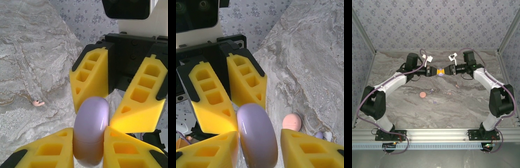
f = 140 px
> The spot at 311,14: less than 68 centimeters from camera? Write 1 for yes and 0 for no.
1
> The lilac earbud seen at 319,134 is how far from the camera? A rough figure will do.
27 centimeters
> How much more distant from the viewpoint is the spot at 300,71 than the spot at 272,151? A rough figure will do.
32 centimeters
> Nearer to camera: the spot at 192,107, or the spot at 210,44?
the spot at 192,107
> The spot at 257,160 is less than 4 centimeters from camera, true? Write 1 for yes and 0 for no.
0
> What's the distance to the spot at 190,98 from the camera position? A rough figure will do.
10 centimeters
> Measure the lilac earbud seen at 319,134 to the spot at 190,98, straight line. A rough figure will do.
26 centimeters
